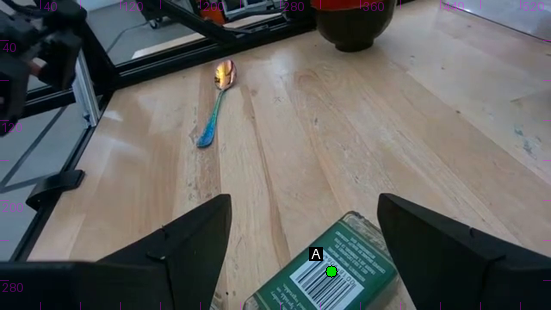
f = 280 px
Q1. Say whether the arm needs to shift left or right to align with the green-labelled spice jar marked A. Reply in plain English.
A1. Right, that's it.

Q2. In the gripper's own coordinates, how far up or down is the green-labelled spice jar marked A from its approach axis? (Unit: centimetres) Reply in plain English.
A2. The green-labelled spice jar marked A is 4.7 centimeters down.

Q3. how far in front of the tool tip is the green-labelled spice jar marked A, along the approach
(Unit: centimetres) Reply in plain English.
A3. It's 1.4 centimeters.

